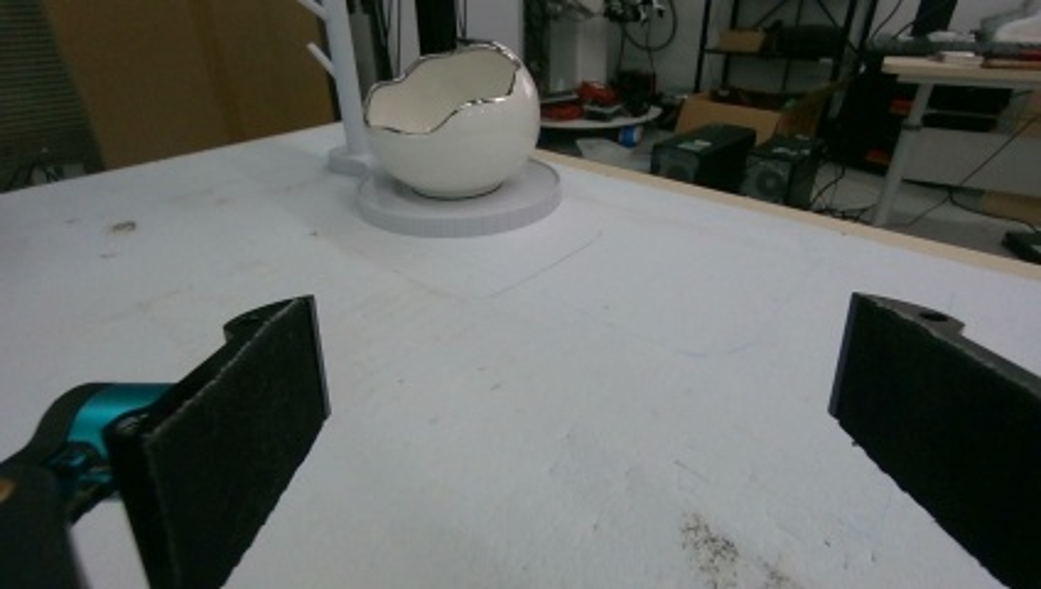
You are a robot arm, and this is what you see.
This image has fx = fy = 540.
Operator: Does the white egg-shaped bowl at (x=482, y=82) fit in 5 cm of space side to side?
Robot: no
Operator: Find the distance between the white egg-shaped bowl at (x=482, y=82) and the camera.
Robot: 42.6 cm
